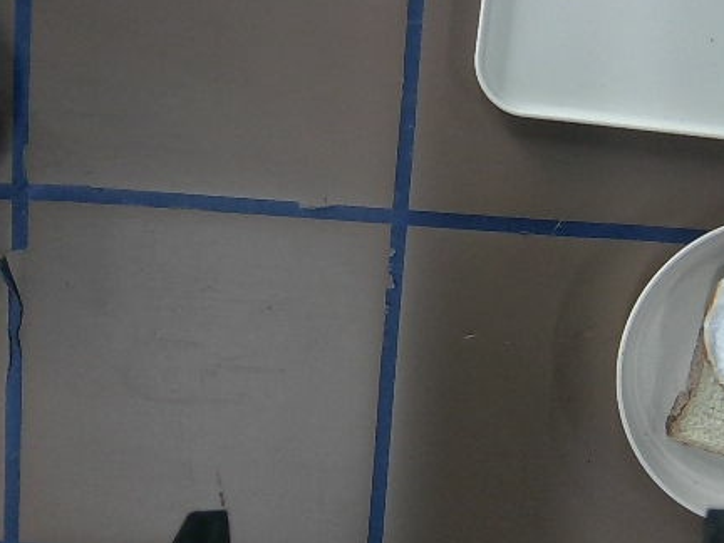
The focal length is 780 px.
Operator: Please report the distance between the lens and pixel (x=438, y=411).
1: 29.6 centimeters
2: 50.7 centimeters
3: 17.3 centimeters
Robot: 2
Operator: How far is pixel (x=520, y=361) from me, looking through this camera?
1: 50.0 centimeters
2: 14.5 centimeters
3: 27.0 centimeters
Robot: 1
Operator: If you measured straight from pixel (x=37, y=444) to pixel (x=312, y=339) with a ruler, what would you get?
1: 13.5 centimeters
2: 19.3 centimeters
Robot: 2
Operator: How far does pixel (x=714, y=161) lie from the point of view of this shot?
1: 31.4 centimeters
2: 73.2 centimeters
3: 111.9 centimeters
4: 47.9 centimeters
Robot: 4
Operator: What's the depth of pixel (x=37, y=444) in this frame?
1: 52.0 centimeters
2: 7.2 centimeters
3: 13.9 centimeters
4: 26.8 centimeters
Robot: 1
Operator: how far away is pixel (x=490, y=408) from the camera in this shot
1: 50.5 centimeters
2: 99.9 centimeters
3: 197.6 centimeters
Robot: 1
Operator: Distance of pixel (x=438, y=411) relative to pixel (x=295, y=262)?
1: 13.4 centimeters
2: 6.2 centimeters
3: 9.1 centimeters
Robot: 1
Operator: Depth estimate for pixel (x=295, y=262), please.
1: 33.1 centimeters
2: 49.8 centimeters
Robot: 2
